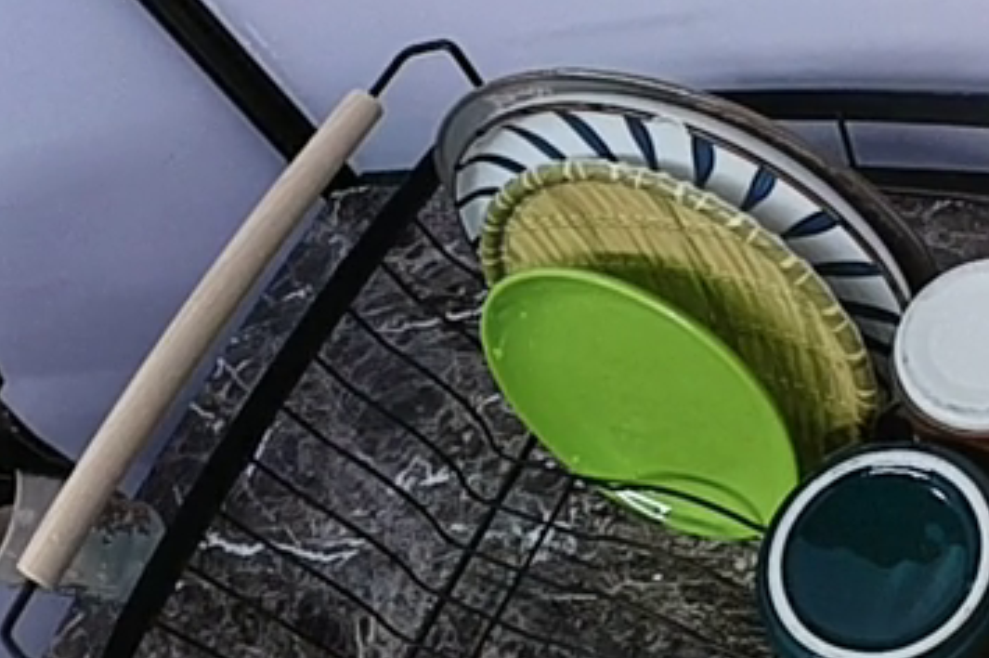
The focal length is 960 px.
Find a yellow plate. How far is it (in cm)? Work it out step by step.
Location: (631, 224)
Endpoints: (509, 184), (877, 399)
Apparent size = sqrt((877 - 509)^2 + (399 - 184)^2) = 426 px
Physical size: about 15.7 cm
Distance = focal length * physical size / apparent size = 960 * 15.7 / 426 = 35.4 cm
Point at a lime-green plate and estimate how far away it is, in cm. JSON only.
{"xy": [619, 380], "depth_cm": 39.5}
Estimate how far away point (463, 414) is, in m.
0.56
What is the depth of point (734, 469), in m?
0.40
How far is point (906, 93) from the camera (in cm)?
29.9
